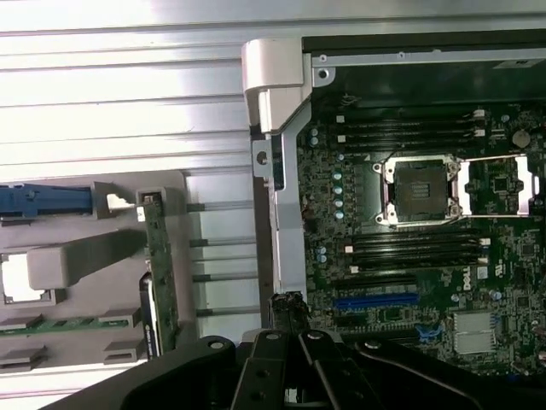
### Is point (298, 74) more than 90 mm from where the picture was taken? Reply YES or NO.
YES

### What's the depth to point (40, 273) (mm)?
Approximately 229 mm

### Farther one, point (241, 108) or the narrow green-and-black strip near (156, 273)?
Point (241, 108)

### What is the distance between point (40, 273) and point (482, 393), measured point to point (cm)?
Approximately 25.8 cm

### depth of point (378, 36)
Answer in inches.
Approximately 8.2 in

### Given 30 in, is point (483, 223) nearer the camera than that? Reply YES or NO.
YES

